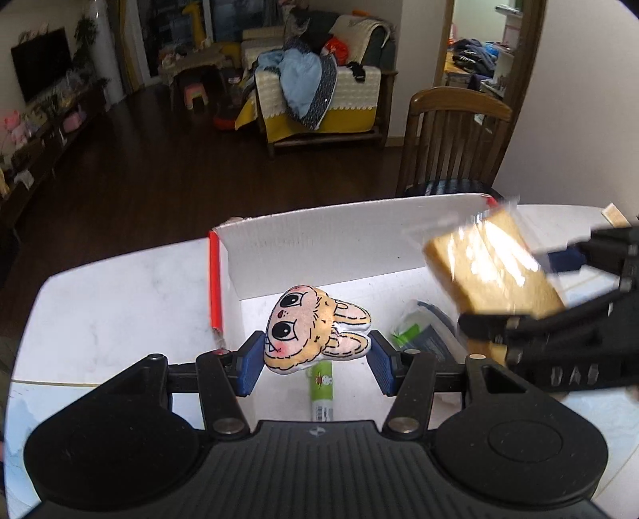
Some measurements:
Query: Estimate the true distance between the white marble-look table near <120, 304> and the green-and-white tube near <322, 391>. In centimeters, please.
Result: My estimate is 26.8 cm.
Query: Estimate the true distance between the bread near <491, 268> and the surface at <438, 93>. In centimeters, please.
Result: My estimate is 82.3 cm.
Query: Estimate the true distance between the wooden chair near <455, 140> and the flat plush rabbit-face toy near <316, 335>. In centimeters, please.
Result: My estimate is 109.3 cm.
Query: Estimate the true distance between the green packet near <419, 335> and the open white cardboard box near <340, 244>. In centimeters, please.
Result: My estimate is 11.5 cm.
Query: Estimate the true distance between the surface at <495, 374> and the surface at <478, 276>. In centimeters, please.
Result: My estimate is 9.7 cm.
